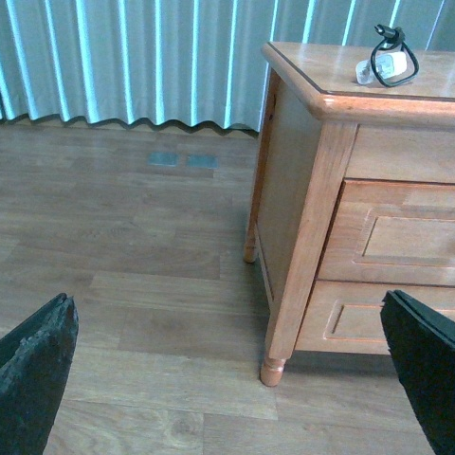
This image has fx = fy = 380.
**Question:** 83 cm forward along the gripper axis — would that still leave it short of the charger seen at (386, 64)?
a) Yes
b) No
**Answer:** b

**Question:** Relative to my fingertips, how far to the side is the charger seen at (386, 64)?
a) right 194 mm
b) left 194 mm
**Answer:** a

